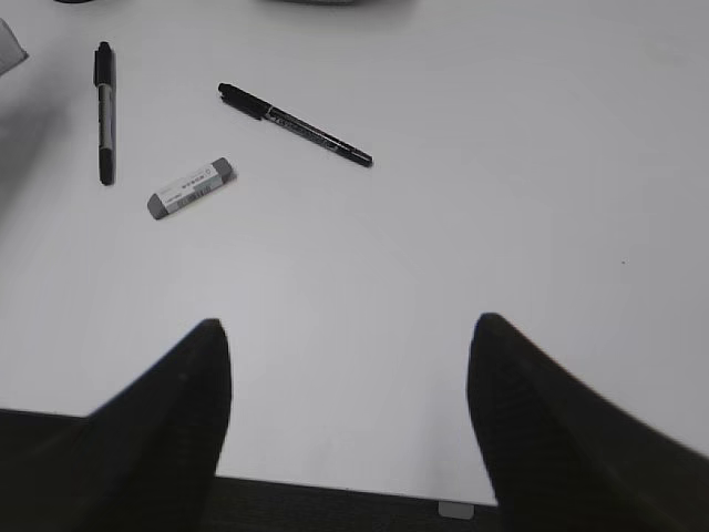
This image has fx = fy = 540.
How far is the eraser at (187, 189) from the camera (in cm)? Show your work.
Actual size ≈ 6.5 cm
Opposite edges: (148, 211), (231, 166)
Apparent size = sqrt((231 - 148)^2 + (211 - 166)^2) = 94 px
Depth = focal length * actual size / apparent size = 540 * 6.5 / 94 = 37.3 cm
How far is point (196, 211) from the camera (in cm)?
38.9
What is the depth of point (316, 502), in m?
0.307
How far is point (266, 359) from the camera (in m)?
0.339
